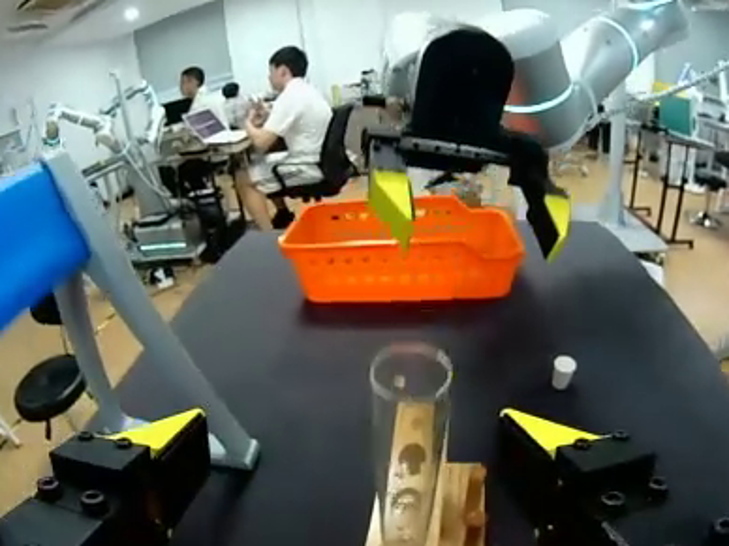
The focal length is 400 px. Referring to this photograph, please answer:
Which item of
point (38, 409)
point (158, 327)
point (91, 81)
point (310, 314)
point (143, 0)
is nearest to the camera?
point (158, 327)

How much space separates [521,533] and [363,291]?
0.335 metres

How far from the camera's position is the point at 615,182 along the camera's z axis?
2.064 m

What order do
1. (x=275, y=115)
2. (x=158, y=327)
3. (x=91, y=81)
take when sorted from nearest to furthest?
1. (x=158, y=327)
2. (x=275, y=115)
3. (x=91, y=81)

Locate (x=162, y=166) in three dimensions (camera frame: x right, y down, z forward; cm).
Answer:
(-159.8, -85.3, 280.2)

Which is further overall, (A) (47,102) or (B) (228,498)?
(A) (47,102)

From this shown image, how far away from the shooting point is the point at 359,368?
39.9 centimetres

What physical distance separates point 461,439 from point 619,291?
32.2 cm

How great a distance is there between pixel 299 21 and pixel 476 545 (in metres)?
5.717

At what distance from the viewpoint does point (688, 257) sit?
192.6 centimetres

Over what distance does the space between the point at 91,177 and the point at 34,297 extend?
2.976 meters

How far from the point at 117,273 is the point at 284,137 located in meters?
2.205

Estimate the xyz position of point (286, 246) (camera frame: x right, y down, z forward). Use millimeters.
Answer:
(-92, -31, 464)

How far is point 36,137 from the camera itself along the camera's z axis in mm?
3273

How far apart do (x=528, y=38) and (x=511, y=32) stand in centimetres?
1.8

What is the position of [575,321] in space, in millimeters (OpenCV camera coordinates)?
(248, 57, 420)

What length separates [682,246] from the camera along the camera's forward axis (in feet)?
6.767

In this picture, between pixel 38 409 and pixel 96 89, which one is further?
pixel 96 89

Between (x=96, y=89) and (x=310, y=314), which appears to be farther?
(x=96, y=89)

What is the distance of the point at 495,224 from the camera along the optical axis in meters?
0.553

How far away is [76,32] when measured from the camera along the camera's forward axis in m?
3.369

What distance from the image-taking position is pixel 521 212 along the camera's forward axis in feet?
6.158

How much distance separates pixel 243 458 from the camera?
29.2 cm
